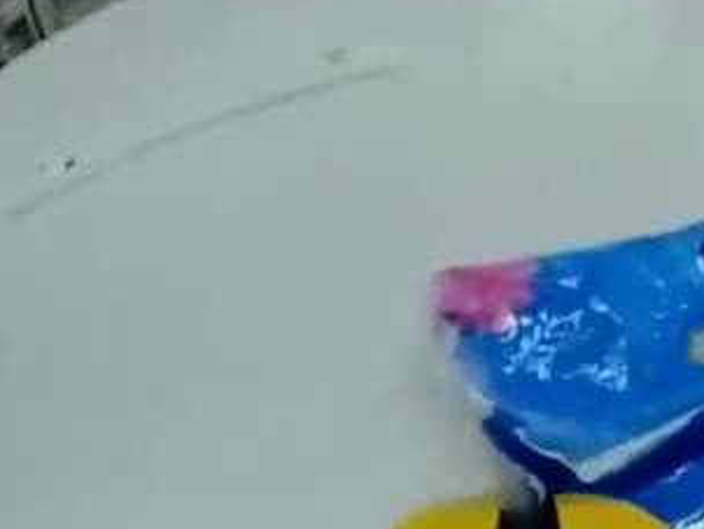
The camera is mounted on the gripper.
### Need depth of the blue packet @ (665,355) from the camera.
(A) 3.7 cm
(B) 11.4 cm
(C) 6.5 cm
B

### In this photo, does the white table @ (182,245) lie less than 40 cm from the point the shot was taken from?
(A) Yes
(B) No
A

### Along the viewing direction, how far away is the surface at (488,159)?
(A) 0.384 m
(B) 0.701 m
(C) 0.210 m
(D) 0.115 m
C

